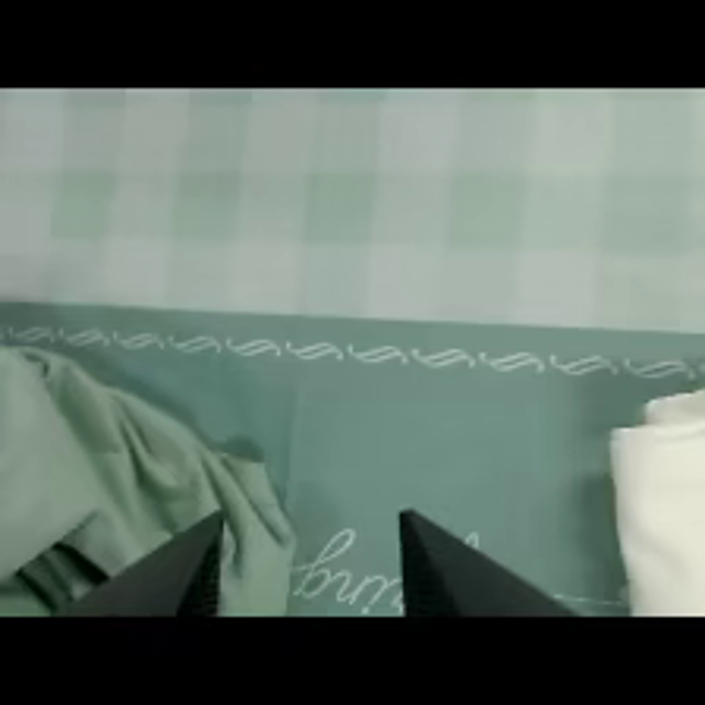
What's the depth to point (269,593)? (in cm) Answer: Its depth is about 38.4 cm.
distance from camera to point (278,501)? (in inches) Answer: About 15.7 in.
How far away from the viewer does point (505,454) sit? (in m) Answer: 0.375 m.
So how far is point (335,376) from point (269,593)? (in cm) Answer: My estimate is 12.3 cm.
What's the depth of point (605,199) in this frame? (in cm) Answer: Roughly 38.1 cm from the viewpoint.
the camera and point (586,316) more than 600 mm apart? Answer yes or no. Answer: No
